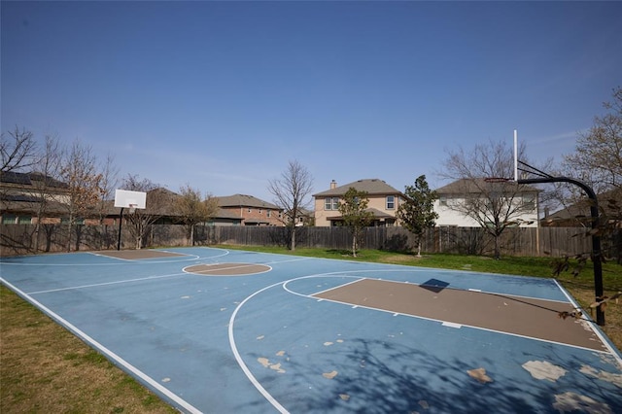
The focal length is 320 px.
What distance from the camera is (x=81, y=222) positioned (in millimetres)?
31844

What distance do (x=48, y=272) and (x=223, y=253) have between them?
12814 mm

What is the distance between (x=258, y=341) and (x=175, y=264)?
538 inches

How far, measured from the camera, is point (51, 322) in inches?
321

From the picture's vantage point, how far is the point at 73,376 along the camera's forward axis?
5480mm

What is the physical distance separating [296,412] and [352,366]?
163 centimetres

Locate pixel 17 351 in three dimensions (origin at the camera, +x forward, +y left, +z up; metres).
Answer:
(6.40, 5.83, -2.87)

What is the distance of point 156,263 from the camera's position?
750 inches

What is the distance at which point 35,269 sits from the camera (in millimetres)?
16344

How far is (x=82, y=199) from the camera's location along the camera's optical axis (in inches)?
1033

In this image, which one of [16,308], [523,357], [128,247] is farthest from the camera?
[128,247]

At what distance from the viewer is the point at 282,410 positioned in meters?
4.52

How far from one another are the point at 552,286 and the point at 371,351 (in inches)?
451

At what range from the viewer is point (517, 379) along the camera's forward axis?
217 inches

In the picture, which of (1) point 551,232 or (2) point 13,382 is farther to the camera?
(1) point 551,232

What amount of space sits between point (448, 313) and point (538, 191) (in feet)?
70.0

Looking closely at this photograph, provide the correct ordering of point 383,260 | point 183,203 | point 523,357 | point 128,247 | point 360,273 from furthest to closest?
point 183,203 → point 128,247 → point 383,260 → point 360,273 → point 523,357

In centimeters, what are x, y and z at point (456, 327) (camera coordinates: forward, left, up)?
(809, -365, -301)

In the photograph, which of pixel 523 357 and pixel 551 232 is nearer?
pixel 523 357

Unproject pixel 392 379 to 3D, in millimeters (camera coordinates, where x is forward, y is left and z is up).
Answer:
(5398, -1361, -2893)

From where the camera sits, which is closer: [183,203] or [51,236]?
[51,236]

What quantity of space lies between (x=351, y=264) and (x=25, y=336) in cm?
1570

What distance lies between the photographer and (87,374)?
18.2 feet
